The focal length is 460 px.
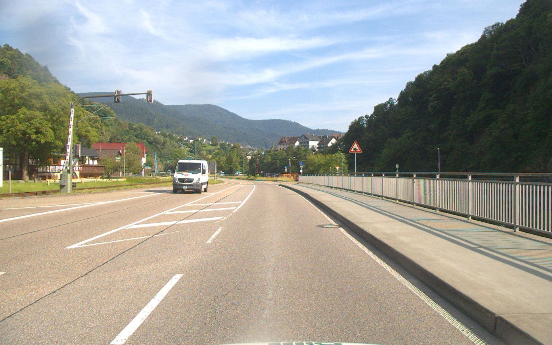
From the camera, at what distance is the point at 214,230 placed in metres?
12.1

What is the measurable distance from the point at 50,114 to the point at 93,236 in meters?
48.7

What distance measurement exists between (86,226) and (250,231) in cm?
446

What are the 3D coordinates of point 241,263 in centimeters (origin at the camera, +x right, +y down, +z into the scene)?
(-66, 150, 774)

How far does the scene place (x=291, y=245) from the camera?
31.9ft

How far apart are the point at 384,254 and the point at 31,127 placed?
51806 millimetres

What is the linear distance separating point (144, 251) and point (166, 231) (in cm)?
291

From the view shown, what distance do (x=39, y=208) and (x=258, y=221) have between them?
30.1ft

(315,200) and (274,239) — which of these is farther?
(315,200)

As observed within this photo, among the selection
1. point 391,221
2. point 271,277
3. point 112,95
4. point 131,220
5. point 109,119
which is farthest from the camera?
point 109,119

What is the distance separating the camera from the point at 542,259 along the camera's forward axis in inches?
275

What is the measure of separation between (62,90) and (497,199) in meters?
57.0

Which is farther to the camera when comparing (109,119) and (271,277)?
(109,119)

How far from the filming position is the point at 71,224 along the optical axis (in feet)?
41.6

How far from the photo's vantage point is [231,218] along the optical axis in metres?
15.2

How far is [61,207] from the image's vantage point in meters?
18.4

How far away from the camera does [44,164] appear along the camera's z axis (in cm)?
6168

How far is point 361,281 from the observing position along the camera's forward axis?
21.3ft

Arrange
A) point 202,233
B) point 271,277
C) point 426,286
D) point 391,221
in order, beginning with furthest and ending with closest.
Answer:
point 391,221 > point 202,233 > point 271,277 > point 426,286

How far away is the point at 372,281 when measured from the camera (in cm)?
656

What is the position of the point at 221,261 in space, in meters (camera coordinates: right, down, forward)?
(-1.03, 1.51, 8.06)

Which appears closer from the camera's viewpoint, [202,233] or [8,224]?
[202,233]

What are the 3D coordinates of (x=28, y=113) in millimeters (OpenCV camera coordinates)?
(-28030, -5967, 51603)
